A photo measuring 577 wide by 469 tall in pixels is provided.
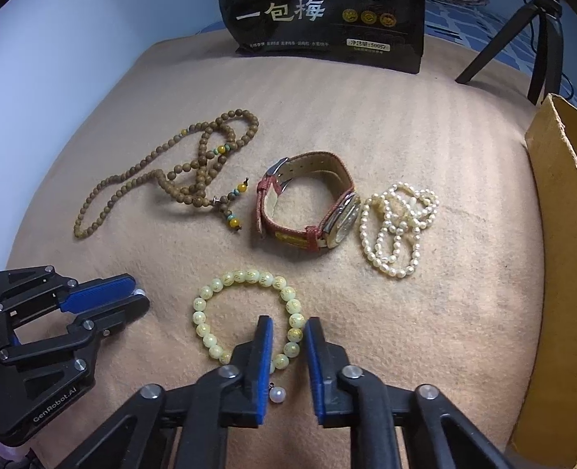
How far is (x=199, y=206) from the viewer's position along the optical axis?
0.528 feet

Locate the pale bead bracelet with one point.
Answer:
(216, 288)

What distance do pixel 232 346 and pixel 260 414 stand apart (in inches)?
2.77

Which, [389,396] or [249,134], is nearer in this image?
[389,396]

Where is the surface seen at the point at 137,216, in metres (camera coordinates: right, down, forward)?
(-0.122, -0.017, 0.179)

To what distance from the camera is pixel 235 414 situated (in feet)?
0.183

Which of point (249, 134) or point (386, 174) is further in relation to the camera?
point (249, 134)

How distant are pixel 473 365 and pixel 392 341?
0.169ft

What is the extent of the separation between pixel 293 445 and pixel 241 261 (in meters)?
0.108

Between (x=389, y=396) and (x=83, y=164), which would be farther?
(x=83, y=164)

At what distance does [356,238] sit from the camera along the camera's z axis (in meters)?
0.139

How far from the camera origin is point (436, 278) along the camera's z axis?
0.119 metres

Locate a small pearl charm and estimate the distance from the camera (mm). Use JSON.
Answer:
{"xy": [276, 395], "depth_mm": 104}

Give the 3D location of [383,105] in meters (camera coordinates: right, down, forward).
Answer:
(0.080, -0.112, 0.186)

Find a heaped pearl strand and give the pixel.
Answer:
[397,230]

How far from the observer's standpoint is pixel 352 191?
0.432 ft

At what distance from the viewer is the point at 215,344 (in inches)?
4.86

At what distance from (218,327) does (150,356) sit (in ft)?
0.176

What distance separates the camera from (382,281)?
12.5 centimetres

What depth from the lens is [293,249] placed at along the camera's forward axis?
14.3cm
